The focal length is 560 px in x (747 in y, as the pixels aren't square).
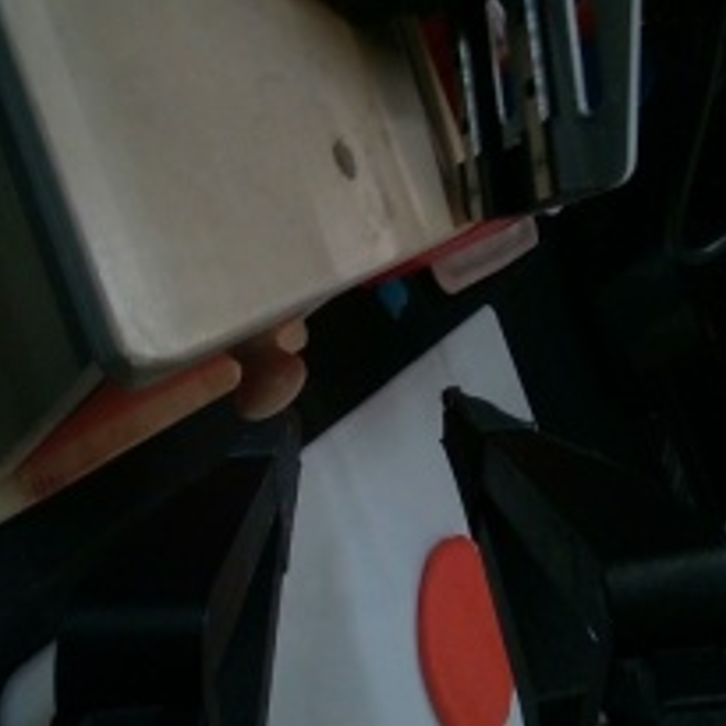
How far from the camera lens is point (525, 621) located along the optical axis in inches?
4.36

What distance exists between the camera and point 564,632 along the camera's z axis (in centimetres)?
10.9

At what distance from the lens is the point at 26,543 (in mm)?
159

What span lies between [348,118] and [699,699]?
0.435 feet

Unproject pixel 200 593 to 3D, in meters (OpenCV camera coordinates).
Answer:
(-0.021, 0.023, 0.073)

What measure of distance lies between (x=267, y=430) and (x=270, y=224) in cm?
3.5

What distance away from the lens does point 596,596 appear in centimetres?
7.8

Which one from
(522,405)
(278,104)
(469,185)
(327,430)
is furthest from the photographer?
(522,405)

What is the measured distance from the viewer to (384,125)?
174 millimetres

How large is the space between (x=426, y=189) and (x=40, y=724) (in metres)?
0.16

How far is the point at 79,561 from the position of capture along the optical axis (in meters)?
0.17

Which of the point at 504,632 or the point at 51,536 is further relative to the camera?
the point at 51,536

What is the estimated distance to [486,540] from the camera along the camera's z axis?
124 millimetres

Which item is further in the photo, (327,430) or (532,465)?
(327,430)

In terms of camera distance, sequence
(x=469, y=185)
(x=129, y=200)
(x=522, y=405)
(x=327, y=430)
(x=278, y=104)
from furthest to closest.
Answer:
(x=522, y=405)
(x=327, y=430)
(x=469, y=185)
(x=278, y=104)
(x=129, y=200)

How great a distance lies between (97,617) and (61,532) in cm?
11.2

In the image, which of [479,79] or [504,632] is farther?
[479,79]

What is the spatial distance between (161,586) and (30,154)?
60 mm

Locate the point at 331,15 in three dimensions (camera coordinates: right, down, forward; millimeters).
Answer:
(-10, -81, 168)

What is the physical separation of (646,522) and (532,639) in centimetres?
3.7

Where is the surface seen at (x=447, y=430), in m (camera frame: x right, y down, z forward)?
(0.023, 0.013, 0.149)

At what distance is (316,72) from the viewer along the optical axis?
0.506 feet

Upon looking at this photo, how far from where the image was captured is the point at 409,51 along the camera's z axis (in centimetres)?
19.9
